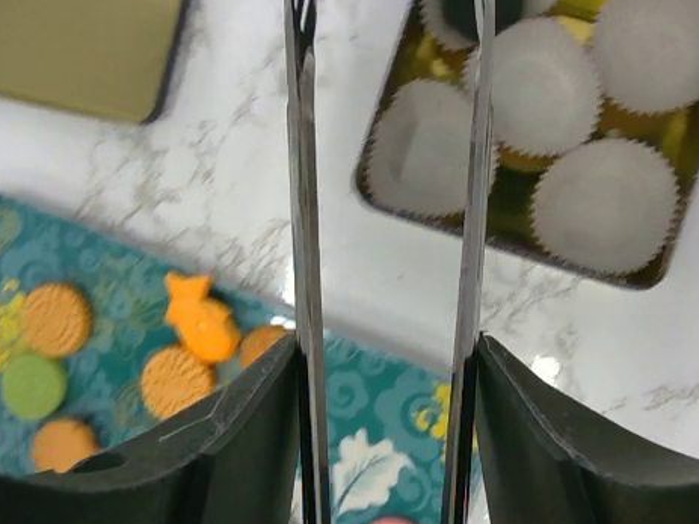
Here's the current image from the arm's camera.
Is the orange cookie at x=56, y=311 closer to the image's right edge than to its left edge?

No.

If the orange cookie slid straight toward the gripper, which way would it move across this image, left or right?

Right.

